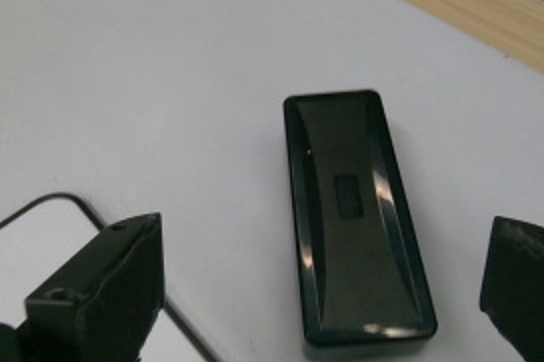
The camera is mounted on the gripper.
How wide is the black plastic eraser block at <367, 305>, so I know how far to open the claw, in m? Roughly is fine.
0.05 meters
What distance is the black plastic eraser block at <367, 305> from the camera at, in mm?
165 millimeters
